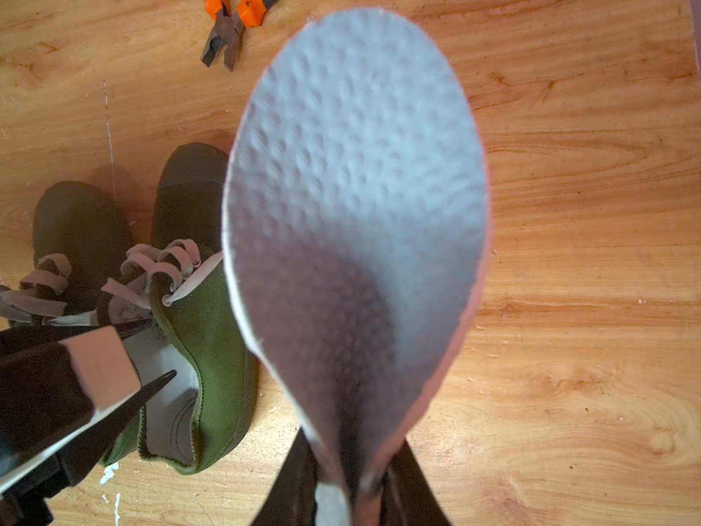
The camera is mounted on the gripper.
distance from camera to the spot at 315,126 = 6.5 cm
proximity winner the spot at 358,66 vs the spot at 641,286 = The spot at 358,66
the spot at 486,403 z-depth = 24.3 cm
